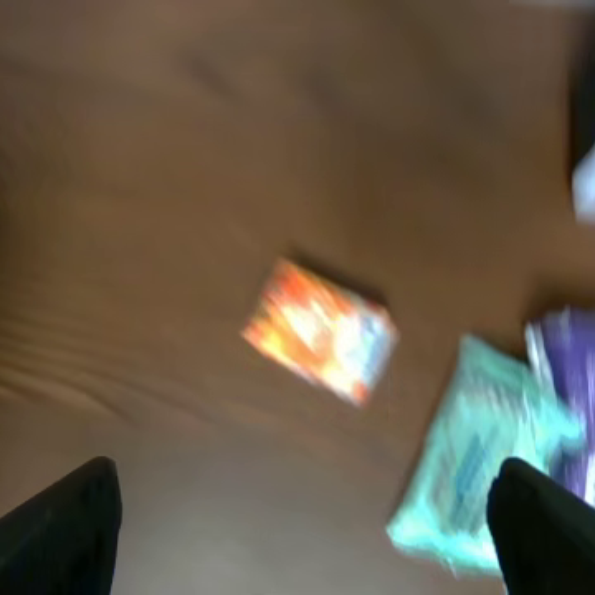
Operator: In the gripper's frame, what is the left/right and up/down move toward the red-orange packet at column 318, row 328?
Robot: Right: 1.0cm; down: 8.3cm.
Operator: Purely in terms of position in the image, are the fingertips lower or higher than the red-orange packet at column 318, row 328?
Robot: Lower.
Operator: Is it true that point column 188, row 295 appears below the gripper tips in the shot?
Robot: No.
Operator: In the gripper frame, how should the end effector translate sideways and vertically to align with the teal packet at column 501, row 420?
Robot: Right: 11.2cm; down: 12.0cm.
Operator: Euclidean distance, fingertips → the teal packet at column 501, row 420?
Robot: Approx. 23.4cm.
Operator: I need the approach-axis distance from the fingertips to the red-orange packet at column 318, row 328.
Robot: Approx. 20.5cm.
